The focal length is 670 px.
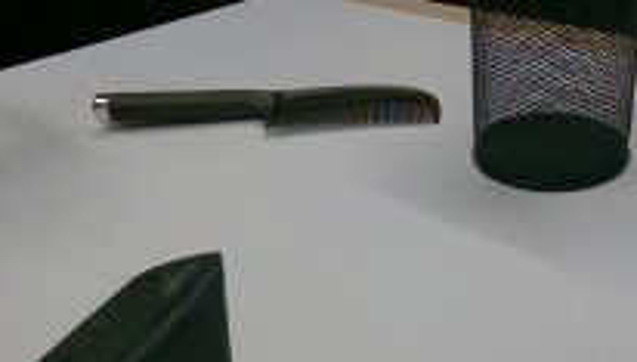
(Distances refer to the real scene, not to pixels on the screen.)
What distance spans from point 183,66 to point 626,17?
361 millimetres

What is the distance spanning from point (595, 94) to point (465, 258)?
0.097 metres

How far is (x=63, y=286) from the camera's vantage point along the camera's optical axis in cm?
31.0

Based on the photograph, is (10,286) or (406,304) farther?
(10,286)

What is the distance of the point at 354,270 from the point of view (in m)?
0.287

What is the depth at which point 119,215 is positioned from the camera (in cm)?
36.0

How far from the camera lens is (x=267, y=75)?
1.693ft

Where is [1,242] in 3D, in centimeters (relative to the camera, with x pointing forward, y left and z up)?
(35.2, 15.1, -3.1)

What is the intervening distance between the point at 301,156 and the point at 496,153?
0.381ft

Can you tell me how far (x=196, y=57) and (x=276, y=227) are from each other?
0.284 meters

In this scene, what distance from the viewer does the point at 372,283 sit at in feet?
0.911

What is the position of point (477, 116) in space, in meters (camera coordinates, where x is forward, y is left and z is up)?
(0.337, -0.081, 0.033)

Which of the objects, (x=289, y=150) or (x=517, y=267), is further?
(x=289, y=150)

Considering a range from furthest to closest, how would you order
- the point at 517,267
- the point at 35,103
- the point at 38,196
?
the point at 35,103 → the point at 38,196 → the point at 517,267

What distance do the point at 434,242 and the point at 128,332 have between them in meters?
0.232

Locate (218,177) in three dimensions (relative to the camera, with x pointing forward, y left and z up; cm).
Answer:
(38.0, 5.3, 0.1)

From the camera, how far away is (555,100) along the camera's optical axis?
29.7 centimetres

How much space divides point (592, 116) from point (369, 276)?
0.127 m

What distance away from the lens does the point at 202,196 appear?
1.201 ft

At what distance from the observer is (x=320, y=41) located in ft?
1.872

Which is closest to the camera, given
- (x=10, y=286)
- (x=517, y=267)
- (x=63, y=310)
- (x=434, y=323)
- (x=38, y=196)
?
(x=434, y=323)

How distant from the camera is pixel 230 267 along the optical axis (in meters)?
0.304

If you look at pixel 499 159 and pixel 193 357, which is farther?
pixel 499 159
